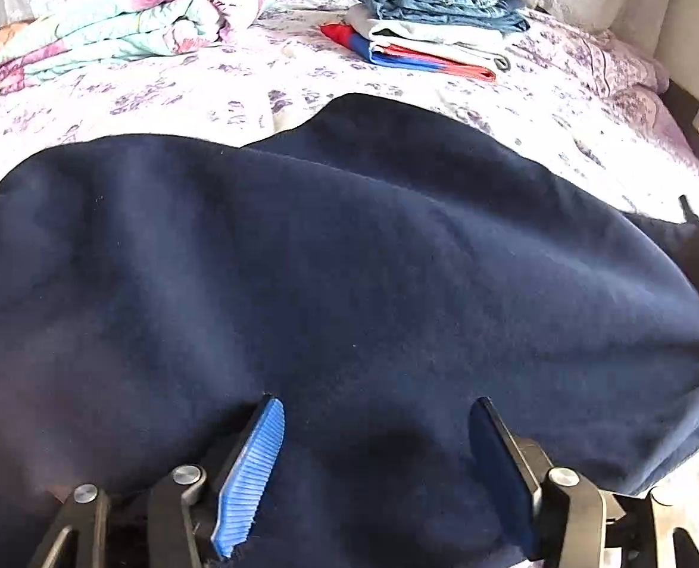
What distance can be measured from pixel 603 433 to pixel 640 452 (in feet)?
0.076

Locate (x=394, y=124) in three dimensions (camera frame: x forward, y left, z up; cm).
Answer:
(19.6, -2.4, 9.2)

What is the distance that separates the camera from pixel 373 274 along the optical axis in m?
0.135

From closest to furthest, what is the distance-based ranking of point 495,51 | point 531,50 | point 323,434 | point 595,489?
1. point 595,489
2. point 323,434
3. point 495,51
4. point 531,50

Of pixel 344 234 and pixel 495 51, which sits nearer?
pixel 344 234

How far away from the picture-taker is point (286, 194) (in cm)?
14.5

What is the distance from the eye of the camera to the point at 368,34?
381 millimetres

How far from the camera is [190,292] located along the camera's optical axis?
12.5 centimetres

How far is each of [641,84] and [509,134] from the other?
0.740 m

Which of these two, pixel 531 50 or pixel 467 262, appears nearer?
pixel 467 262

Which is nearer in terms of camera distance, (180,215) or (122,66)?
(180,215)

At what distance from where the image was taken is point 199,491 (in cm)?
6.9

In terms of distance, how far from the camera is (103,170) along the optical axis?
133 millimetres

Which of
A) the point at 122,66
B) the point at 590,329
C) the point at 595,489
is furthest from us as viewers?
the point at 122,66

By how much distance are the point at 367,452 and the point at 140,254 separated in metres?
0.109

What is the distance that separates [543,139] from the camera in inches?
13.17

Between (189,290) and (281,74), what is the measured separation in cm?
30.7

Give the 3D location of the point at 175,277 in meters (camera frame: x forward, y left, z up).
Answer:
(0.125, 0.064, 0.004)

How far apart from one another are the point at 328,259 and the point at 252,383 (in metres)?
0.052

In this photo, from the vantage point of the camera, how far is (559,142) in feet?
1.120

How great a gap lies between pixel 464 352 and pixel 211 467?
0.095 meters

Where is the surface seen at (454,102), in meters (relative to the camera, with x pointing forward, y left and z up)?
(0.347, -0.108, 0.196)

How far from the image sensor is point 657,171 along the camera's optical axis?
405 millimetres
